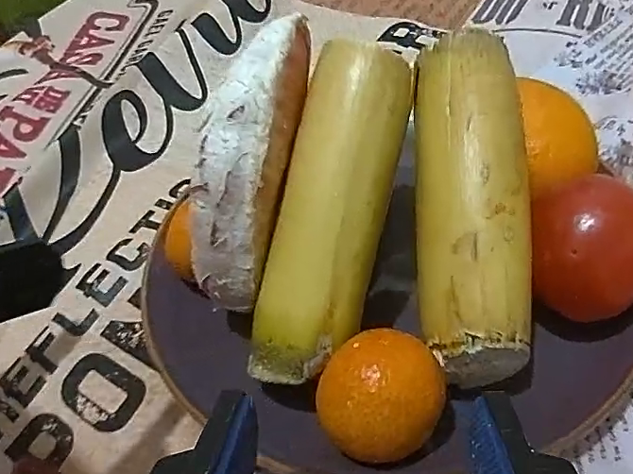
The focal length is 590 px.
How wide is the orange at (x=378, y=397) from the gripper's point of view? 1.4 inches
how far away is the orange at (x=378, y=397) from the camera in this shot 5.8 inches
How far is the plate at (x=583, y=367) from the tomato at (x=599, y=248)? 1.5 inches
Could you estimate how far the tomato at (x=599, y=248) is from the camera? 6.6 inches
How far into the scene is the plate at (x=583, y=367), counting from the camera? 6.9 inches
